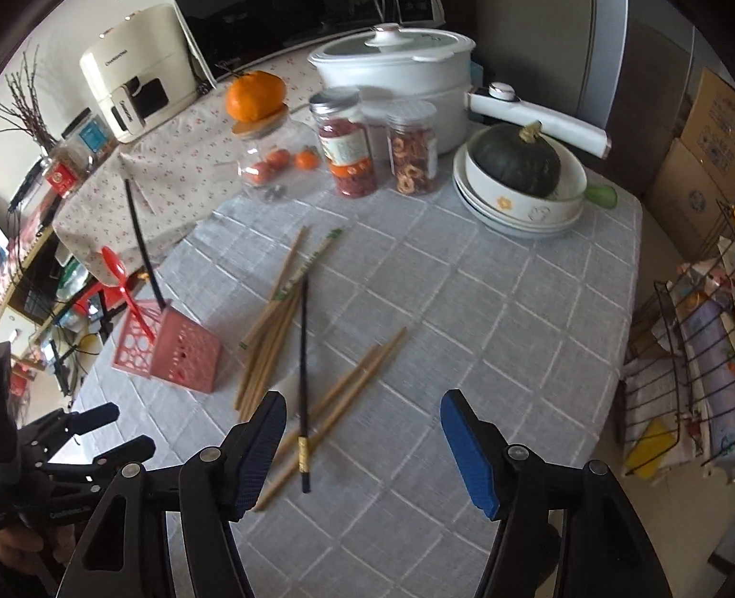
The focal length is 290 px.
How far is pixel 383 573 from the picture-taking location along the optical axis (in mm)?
173

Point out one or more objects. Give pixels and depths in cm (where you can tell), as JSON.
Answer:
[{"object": "dark green squash", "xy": [516, 158], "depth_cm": 24.4}, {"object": "white cooker", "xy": [397, 65]}, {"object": "cream air fryer", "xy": [139, 75]}, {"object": "glass jar", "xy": [268, 161]}]

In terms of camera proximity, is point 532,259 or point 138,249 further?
point 138,249

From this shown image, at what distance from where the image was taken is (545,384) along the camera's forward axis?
232 millimetres

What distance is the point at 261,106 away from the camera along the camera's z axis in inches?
11.48

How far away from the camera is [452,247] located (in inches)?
12.58

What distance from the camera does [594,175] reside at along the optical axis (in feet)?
1.129

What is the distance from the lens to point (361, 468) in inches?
8.94

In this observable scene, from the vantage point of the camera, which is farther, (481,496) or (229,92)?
(229,92)

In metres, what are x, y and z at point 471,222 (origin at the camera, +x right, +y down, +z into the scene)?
(0.125, -0.094, 0.333)

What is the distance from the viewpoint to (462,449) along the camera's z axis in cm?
8.6

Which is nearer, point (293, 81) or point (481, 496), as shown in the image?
point (481, 496)

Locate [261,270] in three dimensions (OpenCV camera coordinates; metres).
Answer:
(-0.132, -0.036, 0.351)

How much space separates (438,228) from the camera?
335 mm

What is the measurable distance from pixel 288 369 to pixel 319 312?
0.068m

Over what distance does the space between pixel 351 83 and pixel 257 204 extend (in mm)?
229

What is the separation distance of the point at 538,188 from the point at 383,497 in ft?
1.077

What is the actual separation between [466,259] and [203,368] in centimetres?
30.9
